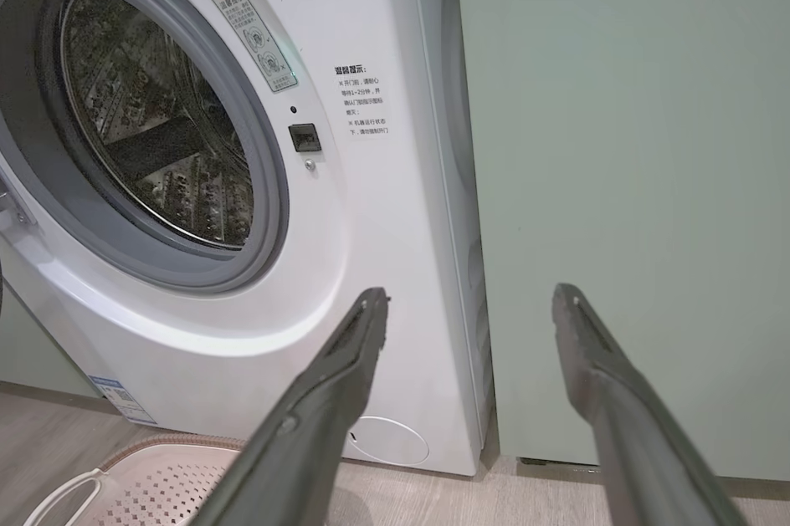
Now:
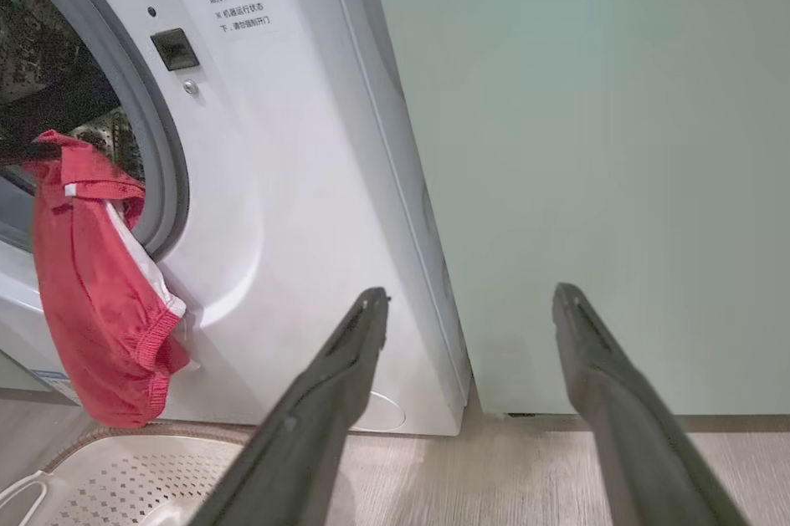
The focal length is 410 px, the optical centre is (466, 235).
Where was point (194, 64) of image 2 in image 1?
[317, 149]
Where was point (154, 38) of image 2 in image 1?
[290, 127]
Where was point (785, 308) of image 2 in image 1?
[773, 380]
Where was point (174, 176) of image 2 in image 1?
[276, 226]
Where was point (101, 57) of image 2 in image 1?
[244, 135]
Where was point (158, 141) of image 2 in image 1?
[271, 199]
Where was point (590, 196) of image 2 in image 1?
[612, 275]
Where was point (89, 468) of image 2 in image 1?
[138, 472]
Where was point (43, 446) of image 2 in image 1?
[80, 451]
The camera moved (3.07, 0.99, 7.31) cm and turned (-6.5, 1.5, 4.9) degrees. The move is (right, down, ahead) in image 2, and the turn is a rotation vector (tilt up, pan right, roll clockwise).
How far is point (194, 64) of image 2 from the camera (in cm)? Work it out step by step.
Match in image 1: (317, 149)
Lens distortion: too large to triangulate
Estimated depth ≈ 24.7 cm
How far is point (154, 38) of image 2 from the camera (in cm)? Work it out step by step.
Match in image 1: (290, 127)
Lens distortion: too large to triangulate
Estimated depth ≈ 23.7 cm
